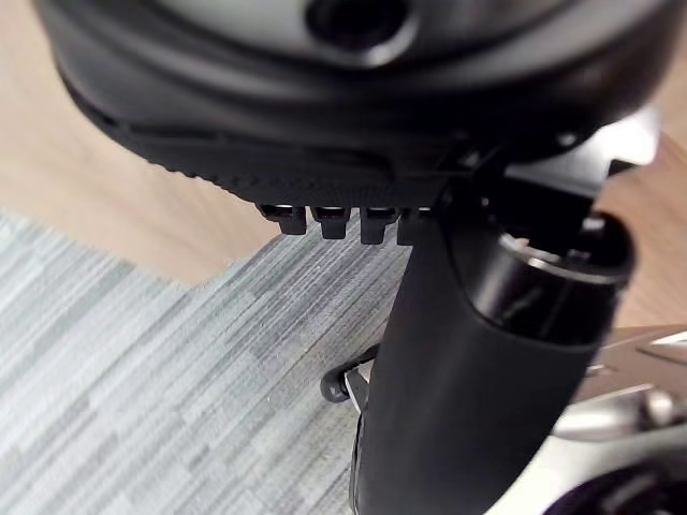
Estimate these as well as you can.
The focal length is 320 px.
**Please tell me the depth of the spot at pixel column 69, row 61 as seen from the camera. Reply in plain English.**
Looks like 4.4 cm.

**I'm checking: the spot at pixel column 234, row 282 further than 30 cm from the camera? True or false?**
true

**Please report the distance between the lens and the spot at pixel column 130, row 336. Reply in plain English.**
Roughly 55.3 cm.

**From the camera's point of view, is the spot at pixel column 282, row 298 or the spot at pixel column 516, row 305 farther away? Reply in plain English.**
The spot at pixel column 282, row 298 is farther.

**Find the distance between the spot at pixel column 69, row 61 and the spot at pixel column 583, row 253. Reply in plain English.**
Best guess: 8.3 cm.

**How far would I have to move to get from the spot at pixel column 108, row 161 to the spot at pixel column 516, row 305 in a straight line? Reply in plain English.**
About 29.9 cm.

